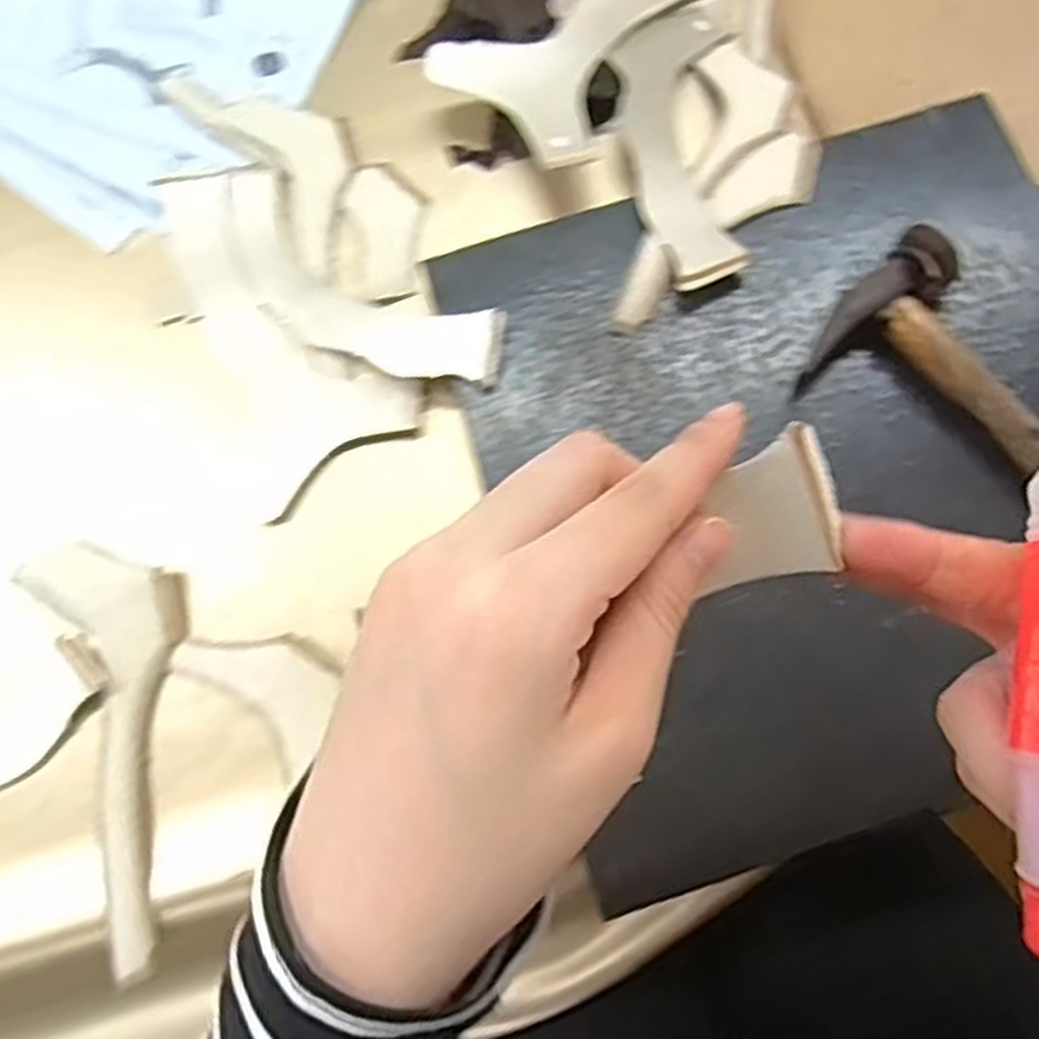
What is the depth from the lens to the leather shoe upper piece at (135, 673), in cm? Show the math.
Opposite edges: (45, 554), (149, 974)
Real size parallel to the image plane ≈ 19.1 cm
Size in pixels = √((149 - 45)² + (974 - 554)²) = 433 px
Focal length ≈ 920 px
Distance = focal length · real size / size in pixels = 920 · 19.1 / 433 = 40.6 cm
